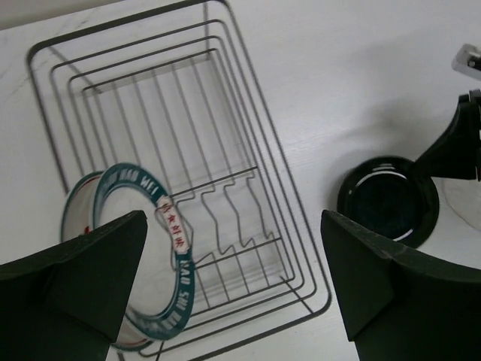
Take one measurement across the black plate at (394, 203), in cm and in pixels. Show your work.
True size: about 14.6 cm
Edge pixels: (348, 174), (437, 218)
Size in pixels = sqrt((437 - 348)^2 + (218 - 174)^2) = 99 px
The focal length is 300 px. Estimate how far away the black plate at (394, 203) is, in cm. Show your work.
Depth = focal length * true size / size in pixels = 300 * 14.6 / 99 = 44.2 cm
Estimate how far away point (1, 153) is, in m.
0.433
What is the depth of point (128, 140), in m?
0.442
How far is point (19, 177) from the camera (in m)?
0.432
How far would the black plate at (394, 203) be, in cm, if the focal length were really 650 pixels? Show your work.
Depth = focal length * true size / size in pixels = 650 * 14.6 / 99 = 95.9 cm
